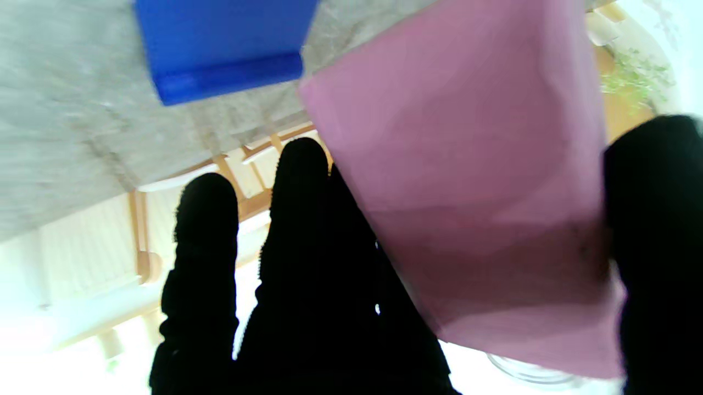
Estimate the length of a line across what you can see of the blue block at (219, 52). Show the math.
Real span ≈ 11.1 cm
Edge pixels: (145, 52), (300, 52)
Span in the image = 300 − 145 = 155 px
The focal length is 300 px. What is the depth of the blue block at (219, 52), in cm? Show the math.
Distance = focal length × real span ÷ span in the image = 300 × 11.1 ÷ 155 = 21.5 cm
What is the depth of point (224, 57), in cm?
21.0
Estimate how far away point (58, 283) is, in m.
0.415
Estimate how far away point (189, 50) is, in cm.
19.0
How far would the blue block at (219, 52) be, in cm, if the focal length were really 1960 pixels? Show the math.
Distance = focal length × real span ÷ span in the image = 1960 × 11.1 ÷ 155 = 140.4 cm
